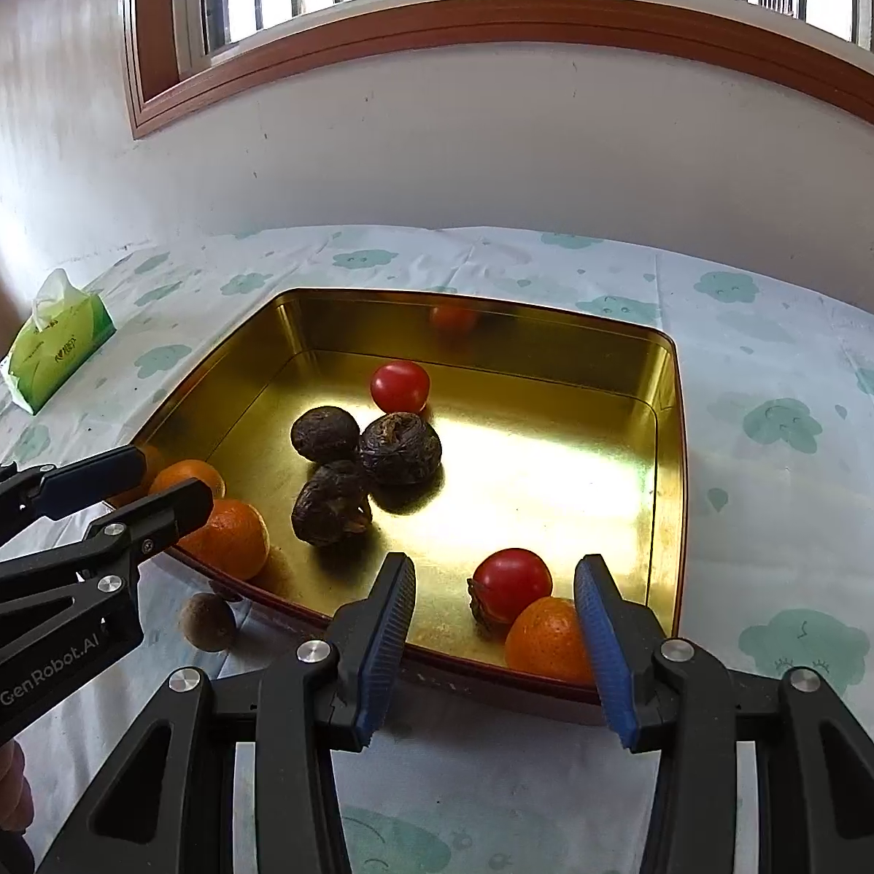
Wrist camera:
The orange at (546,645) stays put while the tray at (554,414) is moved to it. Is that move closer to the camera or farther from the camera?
Closer
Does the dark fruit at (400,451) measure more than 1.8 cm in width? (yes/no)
Yes
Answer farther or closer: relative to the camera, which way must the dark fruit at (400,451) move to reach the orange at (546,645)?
Closer
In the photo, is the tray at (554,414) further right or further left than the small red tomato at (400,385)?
Right
